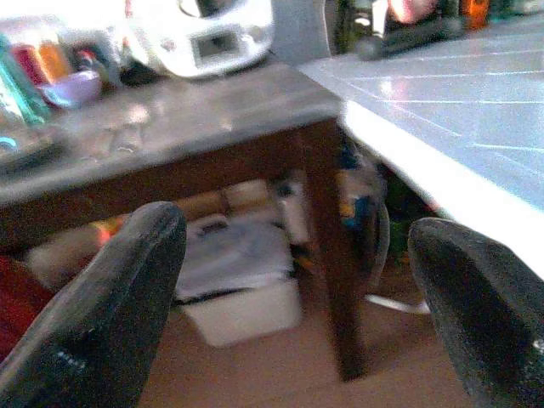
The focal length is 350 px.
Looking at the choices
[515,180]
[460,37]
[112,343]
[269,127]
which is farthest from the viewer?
[460,37]

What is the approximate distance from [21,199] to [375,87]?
0.521m

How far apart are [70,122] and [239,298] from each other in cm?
59.2

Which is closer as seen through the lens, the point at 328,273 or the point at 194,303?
the point at 328,273

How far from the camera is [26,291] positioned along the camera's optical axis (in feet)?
2.631

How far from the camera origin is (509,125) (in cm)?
31.1

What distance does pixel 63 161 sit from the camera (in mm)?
498

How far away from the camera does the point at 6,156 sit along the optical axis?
48.1 cm

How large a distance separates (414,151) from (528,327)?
0.297 meters

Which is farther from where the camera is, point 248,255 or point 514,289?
point 248,255

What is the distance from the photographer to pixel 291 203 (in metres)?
1.060

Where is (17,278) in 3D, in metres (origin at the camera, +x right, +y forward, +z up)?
(-0.609, 0.801, -0.177)

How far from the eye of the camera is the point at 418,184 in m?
0.328

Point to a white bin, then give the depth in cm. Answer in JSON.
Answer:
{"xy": [241, 298], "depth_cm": 94.7}

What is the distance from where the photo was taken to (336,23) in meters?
0.964

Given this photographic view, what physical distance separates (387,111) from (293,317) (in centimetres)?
77.4

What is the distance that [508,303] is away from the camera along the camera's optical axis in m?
0.062

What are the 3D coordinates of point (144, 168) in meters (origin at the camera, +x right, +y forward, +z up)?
(-0.182, 0.471, 0.047)
